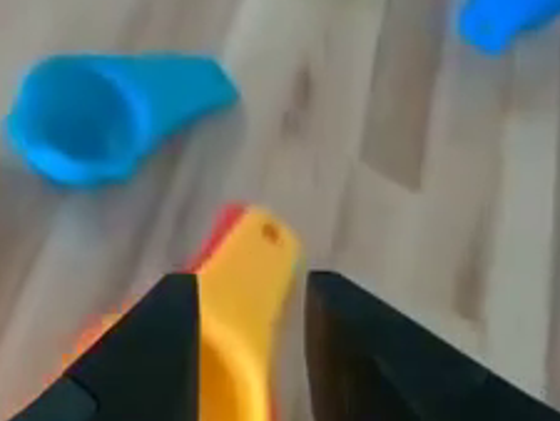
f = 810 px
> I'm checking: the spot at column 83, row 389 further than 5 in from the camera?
no
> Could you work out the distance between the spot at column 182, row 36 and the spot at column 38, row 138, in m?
approximately 0.129 m
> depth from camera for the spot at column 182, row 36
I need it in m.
approximately 0.440 m
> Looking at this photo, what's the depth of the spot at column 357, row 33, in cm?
approximately 50.0 cm
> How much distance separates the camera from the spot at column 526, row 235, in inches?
approximately 19.2 in
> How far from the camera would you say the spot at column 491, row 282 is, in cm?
approximately 46.1 cm
